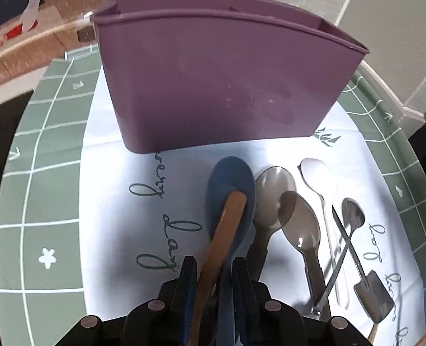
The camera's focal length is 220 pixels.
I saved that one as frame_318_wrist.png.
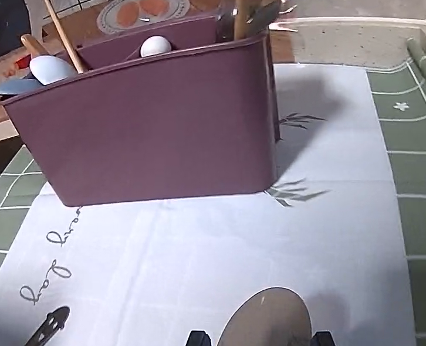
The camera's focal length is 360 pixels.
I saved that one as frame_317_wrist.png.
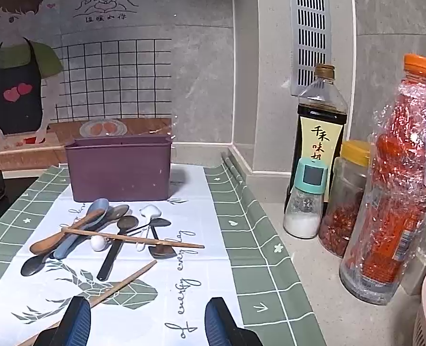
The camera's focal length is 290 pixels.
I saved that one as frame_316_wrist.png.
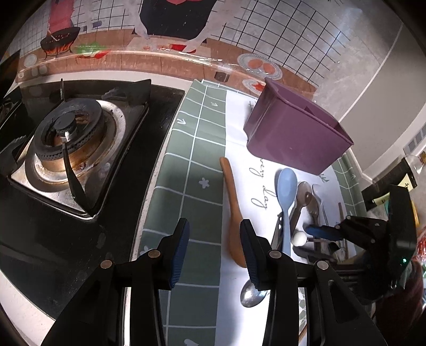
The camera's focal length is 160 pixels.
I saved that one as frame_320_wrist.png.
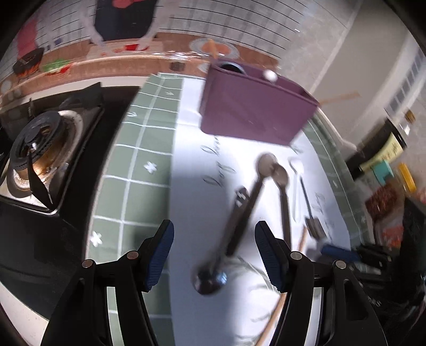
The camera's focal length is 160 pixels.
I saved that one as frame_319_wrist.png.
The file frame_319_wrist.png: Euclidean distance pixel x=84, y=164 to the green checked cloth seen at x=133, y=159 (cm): 7.0
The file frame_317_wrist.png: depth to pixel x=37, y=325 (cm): 20.2
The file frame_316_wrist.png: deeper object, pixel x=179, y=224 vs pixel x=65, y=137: pixel x=65, y=137
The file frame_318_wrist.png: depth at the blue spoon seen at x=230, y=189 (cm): 14.5
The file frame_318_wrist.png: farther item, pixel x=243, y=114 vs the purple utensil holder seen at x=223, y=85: pixel x=243, y=114
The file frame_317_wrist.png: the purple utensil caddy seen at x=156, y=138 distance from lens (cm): 22.4
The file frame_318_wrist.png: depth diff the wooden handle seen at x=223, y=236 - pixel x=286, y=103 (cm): -2.9
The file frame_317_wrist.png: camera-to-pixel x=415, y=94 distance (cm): 29.4
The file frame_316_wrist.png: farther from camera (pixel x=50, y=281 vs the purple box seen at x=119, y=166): purple box seen at x=119, y=166
